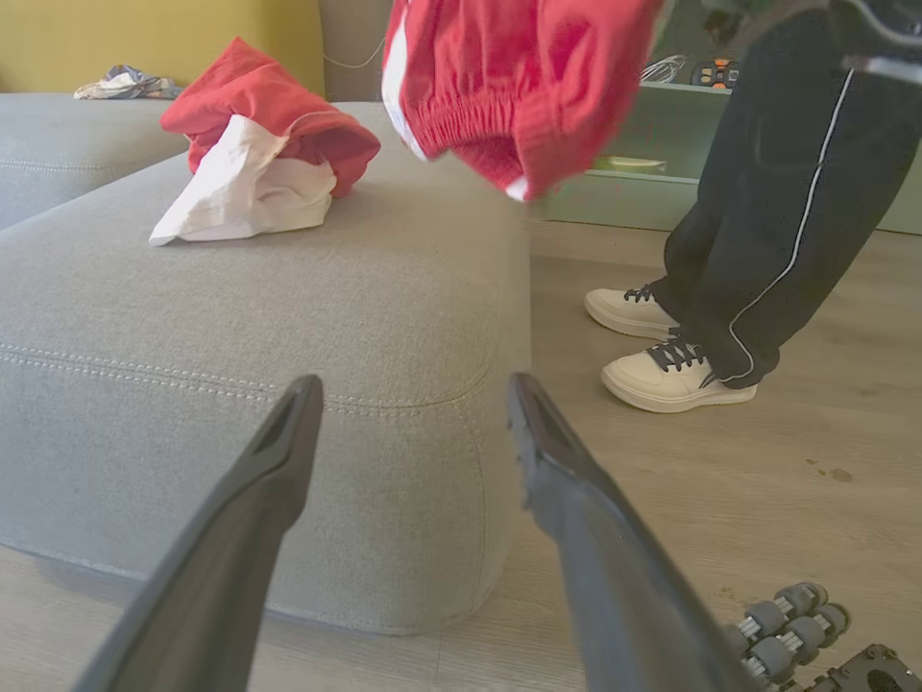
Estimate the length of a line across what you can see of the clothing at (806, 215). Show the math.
Real size ≈ 24.4 cm
Edges: (706, 163), (862, 244)
Size in the image = √((862 − 706)² + (244 − 163)²) = 176 px
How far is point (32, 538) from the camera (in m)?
0.415
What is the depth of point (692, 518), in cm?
63.6
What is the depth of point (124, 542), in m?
0.382
